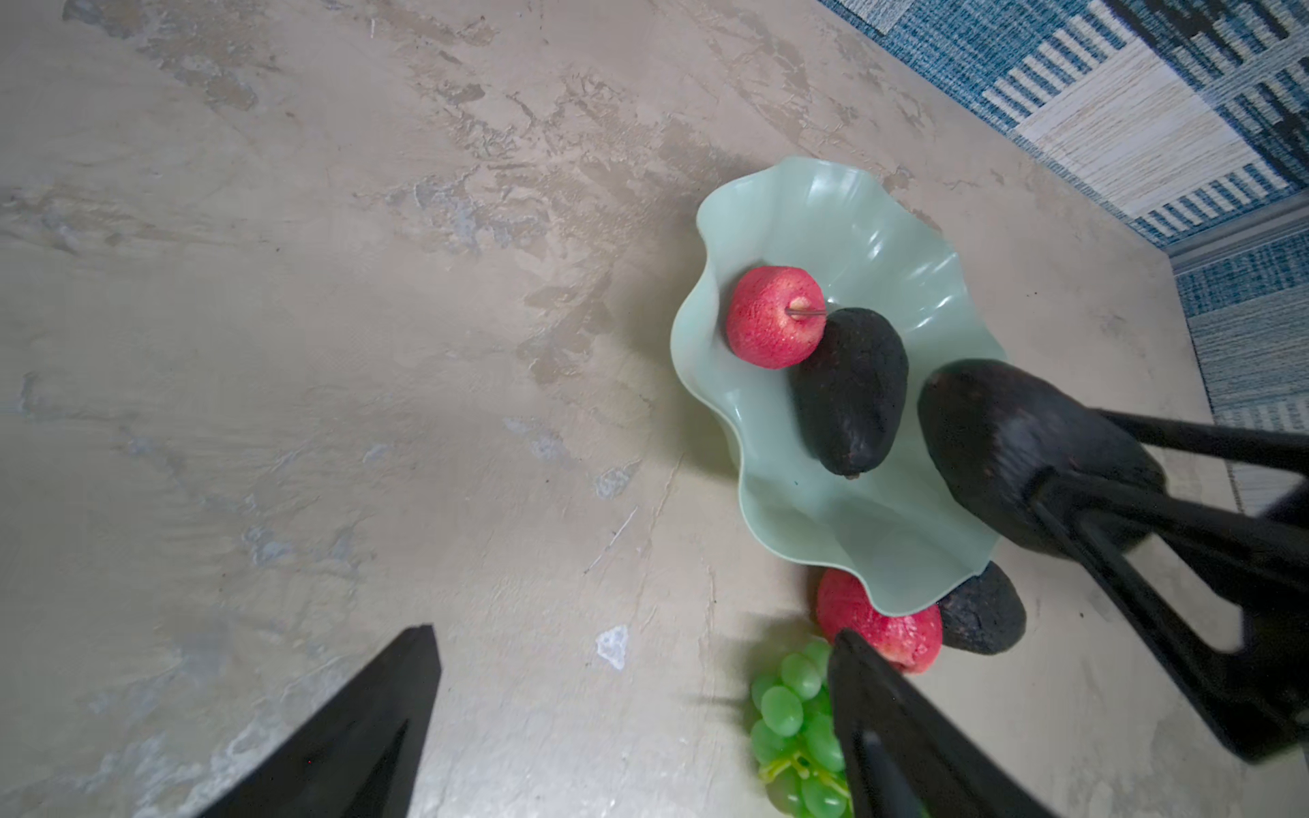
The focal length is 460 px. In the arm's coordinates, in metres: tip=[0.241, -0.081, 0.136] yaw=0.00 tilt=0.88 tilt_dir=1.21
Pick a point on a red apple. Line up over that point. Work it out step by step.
Red apple: at (779, 311)
Going straight down, the gripper lands at: (515, 614)
Error right in the image ≈ 0.118 m
Error up in the image ≈ 0.137 m
Image right, in the arm's axes = (cos(yaw), sin(yaw)) = (cos(0.00), sin(0.00)) = (1.000, 0.000)
Image up, in the arm's axes = (-sin(yaw), cos(yaw)) = (0.000, 1.000)
Move = error right * image right + error up * image up = 0.118 * (1.000, 0.000) + 0.137 * (0.000, 1.000) = (0.118, 0.137) m
Target = tip + move = (0.241, -0.081) + (0.118, 0.137) = (0.359, 0.056) m
Distance to move = sqrt(0.118^2 + 0.137^2) = 0.181 m
Lined up before the move (within 0.02 m)? 0.181 >= 0.02, so no
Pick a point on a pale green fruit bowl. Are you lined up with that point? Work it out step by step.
Pale green fruit bowl: at (811, 214)
Going straight down, the gripper lands at: (515, 614)
Error right in the image ≈ 0.151 m
Error up in the image ≈ 0.204 m
Image right, in the arm's axes = (cos(yaw), sin(yaw)) = (cos(0.00), sin(0.00)) = (1.000, 0.000)
Image up, in the arm's axes = (-sin(yaw), cos(yaw)) = (0.000, 1.000)
Move = error right * image right + error up * image up = 0.151 * (1.000, 0.000) + 0.204 * (0.000, 1.000) = (0.151, 0.204) m
Target = tip + move = (0.241, -0.081) + (0.151, 0.204) = (0.392, 0.123) m
Distance to move = sqrt(0.151^2 + 0.204^2) = 0.254 m
Lined up (within 0.02 m)? 0.254 >= 0.02, so no
